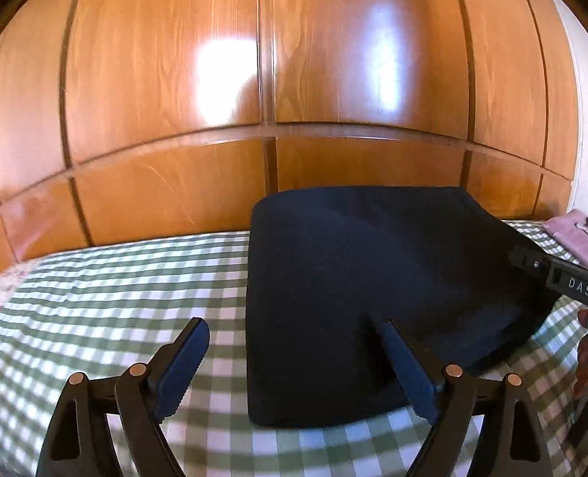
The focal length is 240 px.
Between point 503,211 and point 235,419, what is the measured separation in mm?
648

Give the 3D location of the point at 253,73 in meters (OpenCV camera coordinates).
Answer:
(-0.057, -0.235, 0.283)

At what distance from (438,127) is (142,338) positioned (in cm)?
50.5

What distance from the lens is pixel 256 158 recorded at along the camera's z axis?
1.131 ft

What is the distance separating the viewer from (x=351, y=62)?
0.917 feet

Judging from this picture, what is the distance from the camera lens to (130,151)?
0.316 meters

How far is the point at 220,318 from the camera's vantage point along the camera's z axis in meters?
0.213

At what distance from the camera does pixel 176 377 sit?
0.234 feet

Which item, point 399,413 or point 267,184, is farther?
point 267,184

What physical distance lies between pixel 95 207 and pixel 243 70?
357mm

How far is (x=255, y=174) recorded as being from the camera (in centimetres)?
35.5

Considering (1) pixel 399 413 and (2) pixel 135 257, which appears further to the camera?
(2) pixel 135 257

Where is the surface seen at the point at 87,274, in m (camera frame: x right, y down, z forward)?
(-0.319, 0.052, 0.271)

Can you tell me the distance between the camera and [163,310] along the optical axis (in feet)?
0.724

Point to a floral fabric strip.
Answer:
[0, 291]

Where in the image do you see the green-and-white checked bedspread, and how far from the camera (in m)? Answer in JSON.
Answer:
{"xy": [102, 291], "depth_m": 0.242}

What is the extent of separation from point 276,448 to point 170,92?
1.402 feet

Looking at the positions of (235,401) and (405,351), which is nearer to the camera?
(405,351)

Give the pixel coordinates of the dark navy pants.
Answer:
[379, 283]

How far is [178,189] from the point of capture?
0.354 metres
